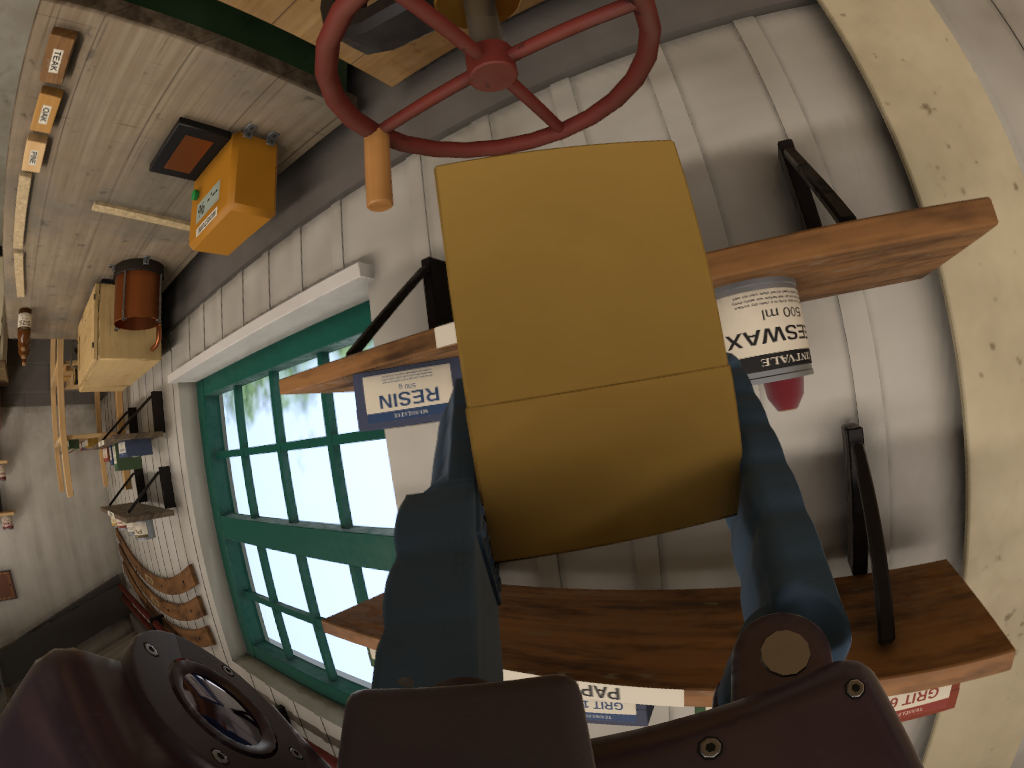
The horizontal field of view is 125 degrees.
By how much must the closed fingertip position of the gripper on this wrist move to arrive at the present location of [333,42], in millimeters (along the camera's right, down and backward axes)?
(-111, -245, -42)

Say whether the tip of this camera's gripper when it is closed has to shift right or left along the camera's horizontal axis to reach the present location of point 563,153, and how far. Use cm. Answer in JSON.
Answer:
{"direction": "right", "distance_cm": 2.7}

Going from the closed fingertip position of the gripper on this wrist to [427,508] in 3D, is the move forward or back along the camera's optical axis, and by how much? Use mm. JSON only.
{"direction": "back", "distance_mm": 80}

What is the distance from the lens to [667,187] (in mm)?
131

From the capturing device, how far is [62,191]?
69.6cm

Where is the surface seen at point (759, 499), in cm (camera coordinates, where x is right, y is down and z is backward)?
(6.5, 3.1, -11.0)

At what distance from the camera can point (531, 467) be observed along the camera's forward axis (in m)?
0.128

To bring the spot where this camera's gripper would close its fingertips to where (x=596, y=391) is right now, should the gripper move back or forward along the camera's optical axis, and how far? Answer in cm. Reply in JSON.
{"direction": "back", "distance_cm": 7.5}

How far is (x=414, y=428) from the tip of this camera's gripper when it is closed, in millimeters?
648

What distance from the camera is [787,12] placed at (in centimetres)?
45.8

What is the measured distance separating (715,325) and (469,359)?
7.3 cm

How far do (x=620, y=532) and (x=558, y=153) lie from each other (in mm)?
114

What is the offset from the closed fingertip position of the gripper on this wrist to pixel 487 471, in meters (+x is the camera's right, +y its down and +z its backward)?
(0.005, 0.013, 0.075)

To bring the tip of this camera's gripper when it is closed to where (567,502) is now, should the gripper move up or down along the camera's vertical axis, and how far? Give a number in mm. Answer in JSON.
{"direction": "down", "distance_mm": 22}

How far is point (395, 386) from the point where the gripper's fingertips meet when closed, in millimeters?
331

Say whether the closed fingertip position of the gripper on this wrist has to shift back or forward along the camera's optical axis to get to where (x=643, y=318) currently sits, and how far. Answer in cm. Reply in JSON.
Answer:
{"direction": "back", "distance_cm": 7.4}

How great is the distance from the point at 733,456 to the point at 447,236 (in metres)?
0.106

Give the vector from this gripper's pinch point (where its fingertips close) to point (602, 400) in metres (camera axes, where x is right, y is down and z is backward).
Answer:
(0.036, -0.007, 0.075)

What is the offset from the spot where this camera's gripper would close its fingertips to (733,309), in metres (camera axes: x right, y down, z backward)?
(0.182, -0.069, -0.128)

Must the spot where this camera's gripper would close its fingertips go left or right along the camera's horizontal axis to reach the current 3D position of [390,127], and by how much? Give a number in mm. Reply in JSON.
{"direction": "left", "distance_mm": 98}
